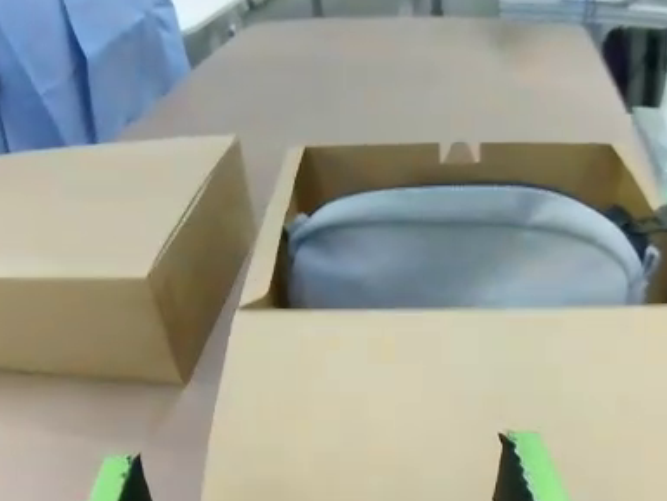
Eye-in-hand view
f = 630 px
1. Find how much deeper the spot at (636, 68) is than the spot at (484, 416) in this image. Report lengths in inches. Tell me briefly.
By about 69.3in.
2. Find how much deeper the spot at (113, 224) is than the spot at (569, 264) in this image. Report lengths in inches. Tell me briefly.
By about 2.4in.
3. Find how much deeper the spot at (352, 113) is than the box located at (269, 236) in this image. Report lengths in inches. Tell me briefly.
By about 13.6in.
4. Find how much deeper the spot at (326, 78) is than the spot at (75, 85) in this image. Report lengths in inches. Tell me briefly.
By about 4.6in.
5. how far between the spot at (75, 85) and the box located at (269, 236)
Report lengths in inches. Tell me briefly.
My estimate is 18.2in.
